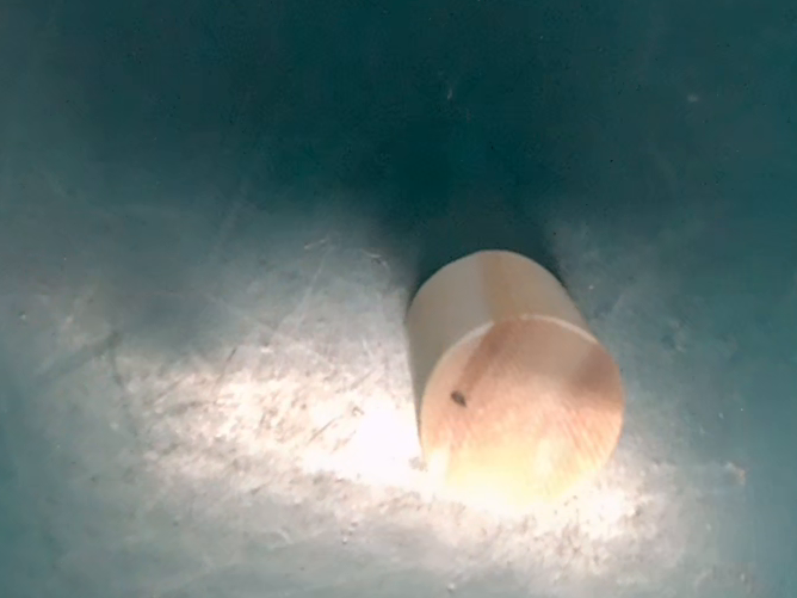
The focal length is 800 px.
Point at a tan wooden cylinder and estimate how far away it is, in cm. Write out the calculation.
Position in the image: (514, 368)
Edges: (416, 389), (617, 365)
Span in the image = √((617 - 416)² + (389 - 365)²) = 202 px
Actual span ≈ 2.9 cm
Distance from the camera = focal length · actual span / span in the image = 800 · 2.9 / 202 = 11.5 cm
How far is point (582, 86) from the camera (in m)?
0.14
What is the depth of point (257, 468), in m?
0.15
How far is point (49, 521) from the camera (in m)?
0.14
